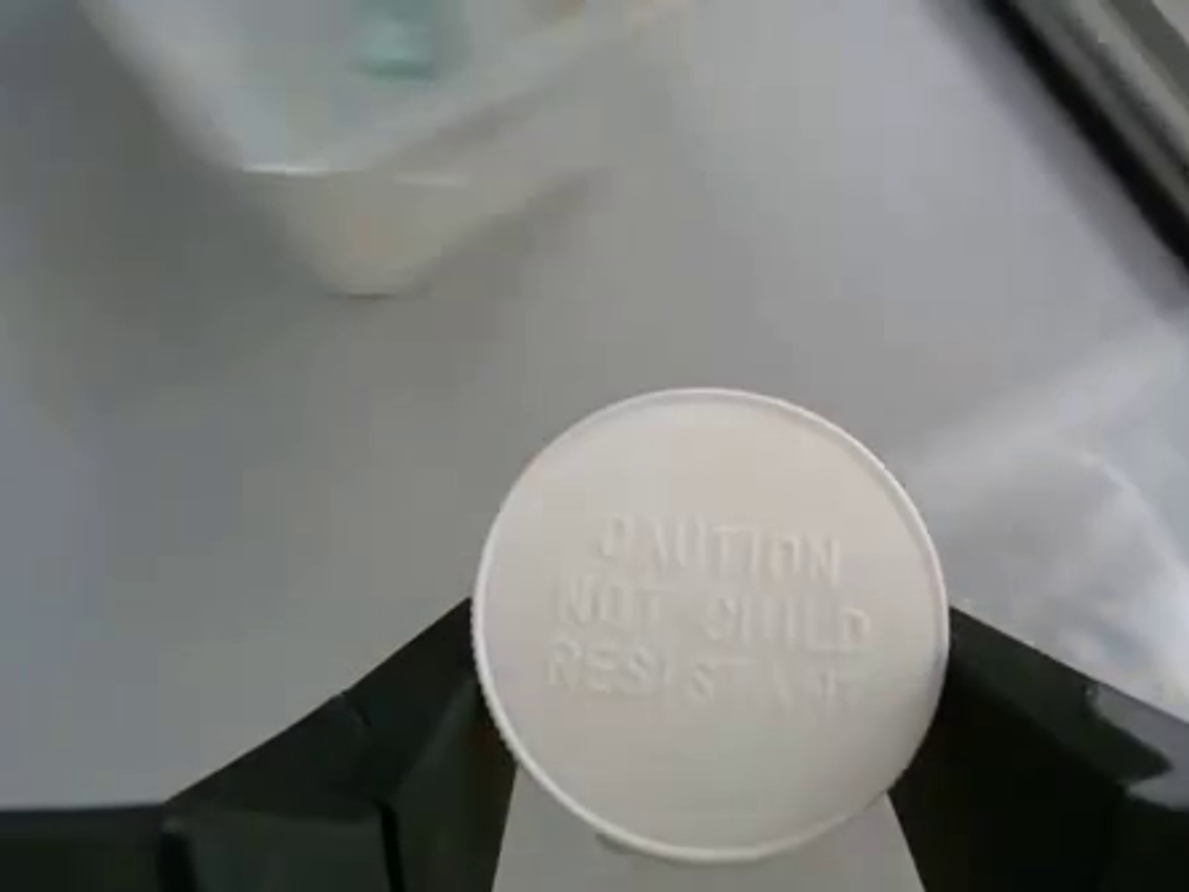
What's the minimum gripper opening that fits around the white cap at <714, 610>? [meters]
about 0.043 metres
What's the z-distance of the white cap at <714, 610> from the camera? [meters]
about 0.077 metres
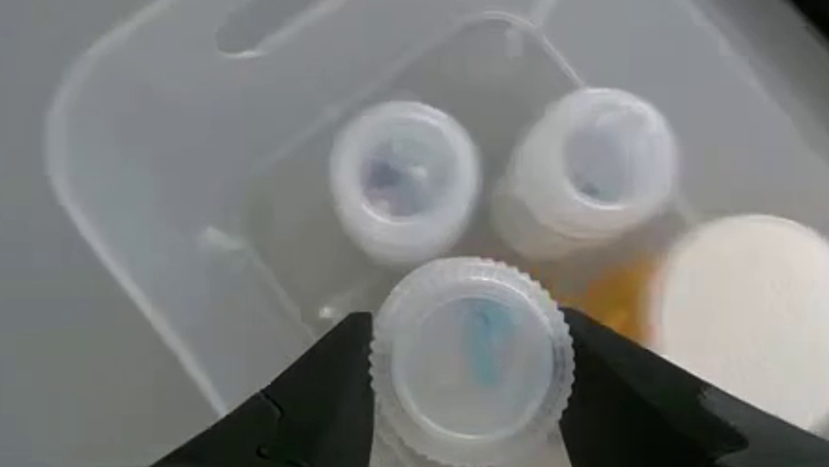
What's the minimum gripper opening that fits around the small white bottle at <589, 180>? [meters]
about 0.031 metres
What's the z-distance of the small white bottle at <589, 180> from the camera? [meters]
about 0.129 metres
